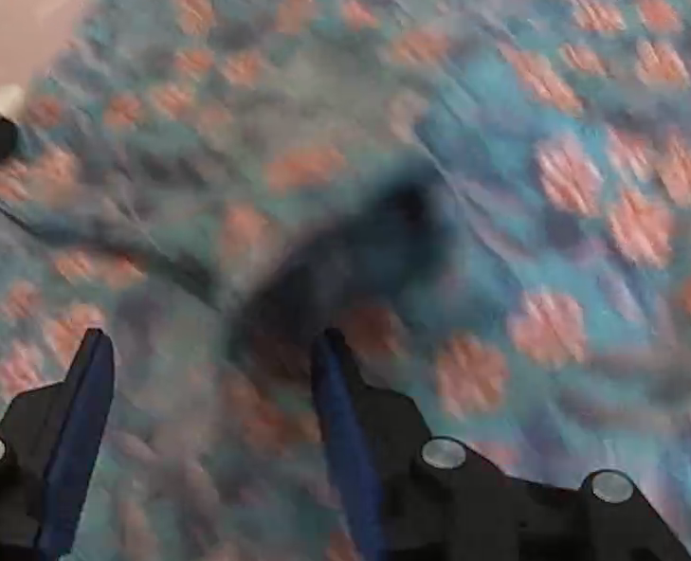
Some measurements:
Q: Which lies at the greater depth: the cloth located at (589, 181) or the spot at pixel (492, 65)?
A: It would be the spot at pixel (492, 65).
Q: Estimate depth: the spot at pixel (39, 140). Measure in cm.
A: Looks like 21.4 cm.
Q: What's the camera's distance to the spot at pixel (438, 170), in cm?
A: About 16.6 cm from the camera.
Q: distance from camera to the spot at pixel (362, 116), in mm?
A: It's roughly 179 mm from the lens.
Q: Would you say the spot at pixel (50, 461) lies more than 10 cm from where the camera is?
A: no
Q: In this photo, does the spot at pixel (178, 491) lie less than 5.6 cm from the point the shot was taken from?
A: no
